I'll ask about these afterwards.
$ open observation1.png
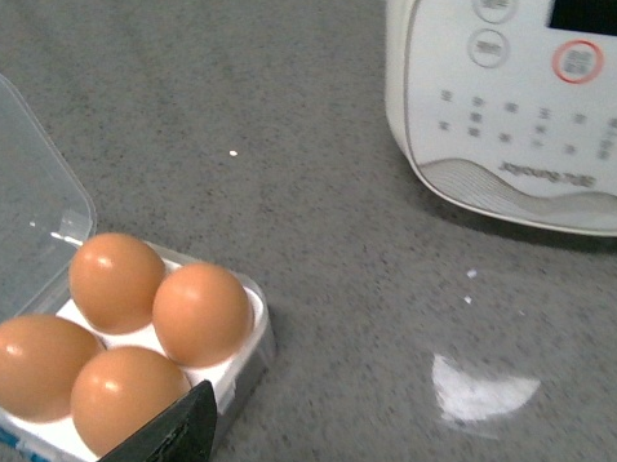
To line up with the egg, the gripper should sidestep left.
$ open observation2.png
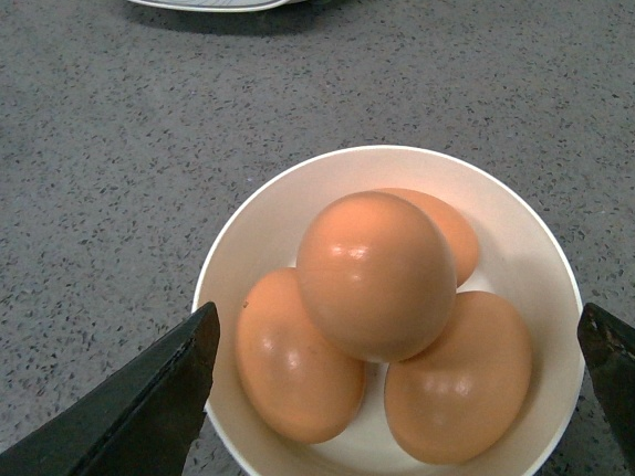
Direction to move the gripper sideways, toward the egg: right.
